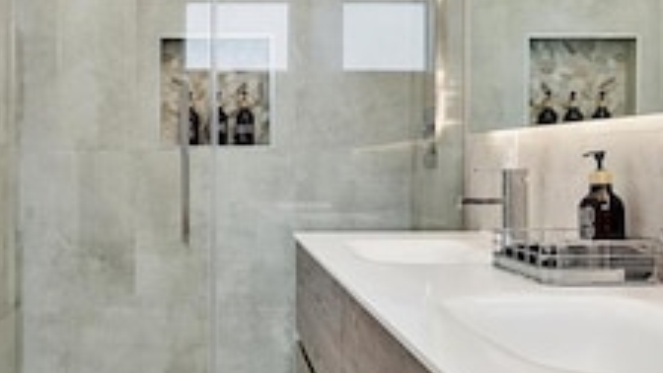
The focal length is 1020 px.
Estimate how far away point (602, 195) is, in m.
1.996
